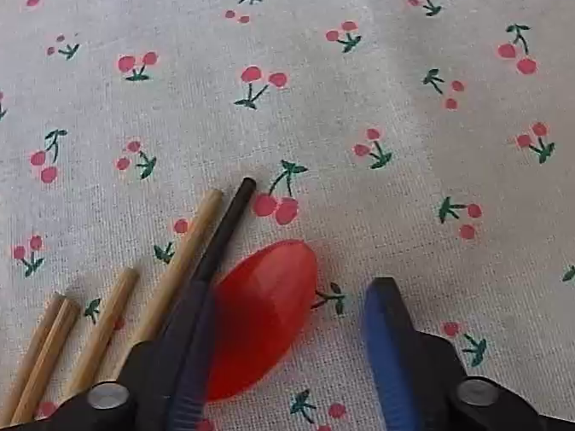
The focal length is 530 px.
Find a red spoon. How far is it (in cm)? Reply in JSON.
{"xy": [264, 299], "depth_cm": 12.0}
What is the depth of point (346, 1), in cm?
16.4
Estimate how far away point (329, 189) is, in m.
0.14
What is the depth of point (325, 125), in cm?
14.7
